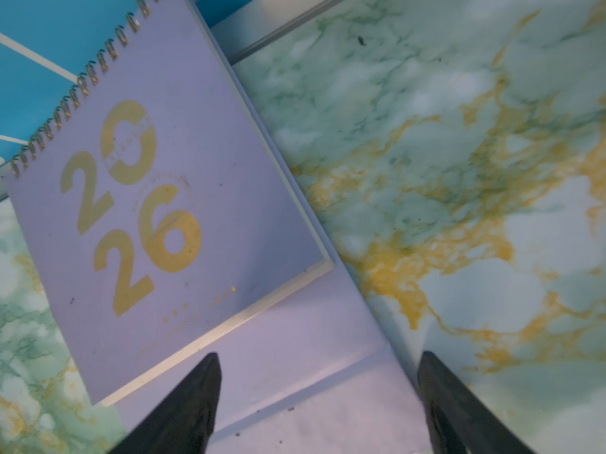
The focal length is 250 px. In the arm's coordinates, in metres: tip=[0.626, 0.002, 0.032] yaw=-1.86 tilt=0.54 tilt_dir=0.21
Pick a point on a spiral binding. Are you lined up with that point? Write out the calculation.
Spiral binding: at (62, 109)
Where the gripper would land: (321, 351)
Error right in the picture ≈ -0.150 m
Error up in the picture ≈ 0.109 m
Picture right, in the arm's axes = (cos(yaw), sin(yaw)) = (cos(-1.86), sin(-1.86)) = (-0.285, -0.958)
Picture up, in the arm's axes = (-sin(yaw), cos(yaw)) = (0.958, -0.285)
Move = error right × picture right + error up × picture up = -0.150 × (-0.285, -0.958) + 0.109 × (0.958, -0.285) = (0.147, 0.113) m
New position = tip + move = (0.626, 0.002) + (0.147, 0.113) = (0.773, 0.115) m
Distance to move = √(0.147² + 0.113²) = 0.185 m
Lined up (within 0.02 m)? 0.185 ≥ 0.02, so no
